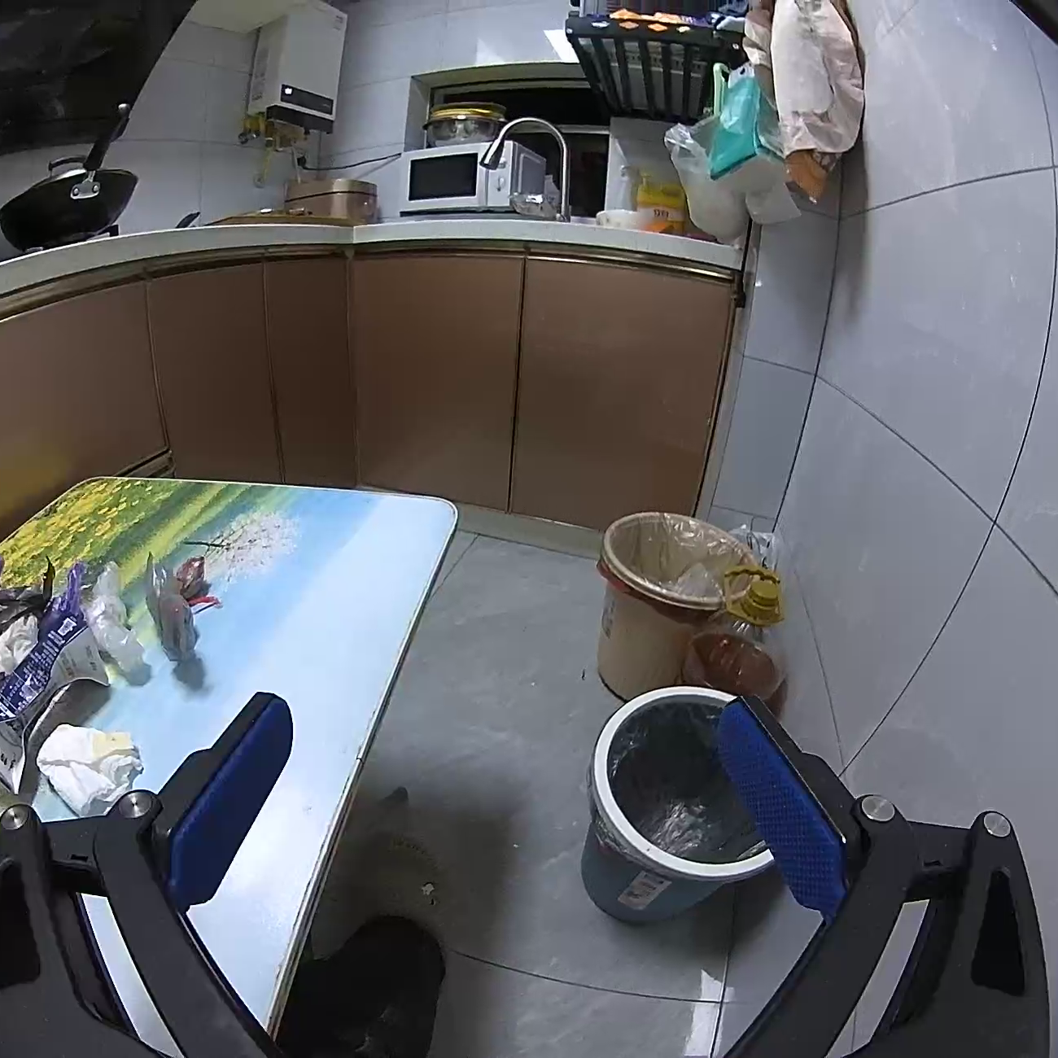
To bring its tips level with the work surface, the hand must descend 13 centimeters.
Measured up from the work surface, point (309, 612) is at 0 centimeters.
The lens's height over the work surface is 23 centimeters.
